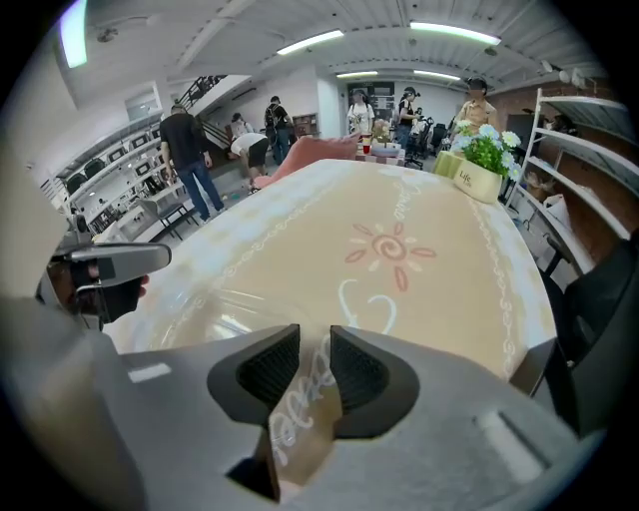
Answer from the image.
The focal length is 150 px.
Question: Camera-to-pixel (429, 218) range (cm)?
Answer: 20.7 centimeters.

Question: Camera-to-pixel (352, 121) range (cm)?
Answer: 209.9 centimeters.

Question: Camera-to-pixel (269, 167) range (cm)?
Answer: 349.1 centimeters.

